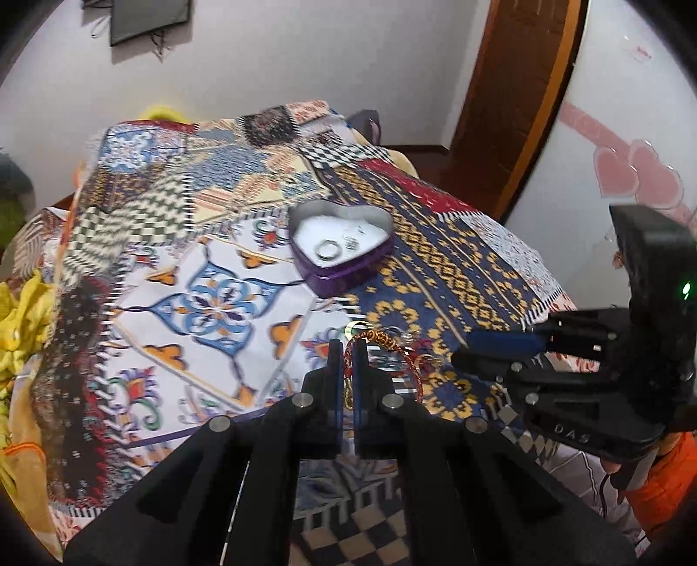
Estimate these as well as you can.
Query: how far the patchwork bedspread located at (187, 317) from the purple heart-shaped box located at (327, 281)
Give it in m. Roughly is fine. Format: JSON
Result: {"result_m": 0.12}
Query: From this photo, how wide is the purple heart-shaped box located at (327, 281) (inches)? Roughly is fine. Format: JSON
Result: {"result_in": 3}
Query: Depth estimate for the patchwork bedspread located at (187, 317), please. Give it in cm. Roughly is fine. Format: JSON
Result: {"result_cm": 18}
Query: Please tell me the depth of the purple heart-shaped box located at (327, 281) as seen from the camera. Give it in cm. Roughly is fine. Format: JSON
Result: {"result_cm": 21}
